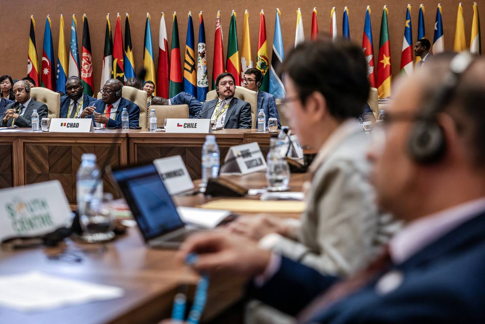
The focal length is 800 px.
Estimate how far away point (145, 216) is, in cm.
219.9
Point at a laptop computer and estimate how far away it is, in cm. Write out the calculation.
Position in the image: (151, 206)
Opposite edges: (127, 167), (177, 246)
Size in pixels = √((177 − 127)² + (246 − 167)²) = 93 px
Real size ≈ 26.4 cm
Depth = focal length × real size ÷ size in pixels = 800 × 26.4 ÷ 93 = 227.1 cm
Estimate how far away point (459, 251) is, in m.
1.441
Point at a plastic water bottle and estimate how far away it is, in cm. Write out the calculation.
Position in the image: (276, 168)
Opposite edges: (273, 137), (279, 190)
Size in pixels = √((279 − 273)² + (190 − 137)²) = 53 px
Real size ≈ 20.1 cm
Depth = focal length × real size ÷ size in pixels = 800 × 20.1 ÷ 53 = 303.4 cm
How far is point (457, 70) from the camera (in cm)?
148.5
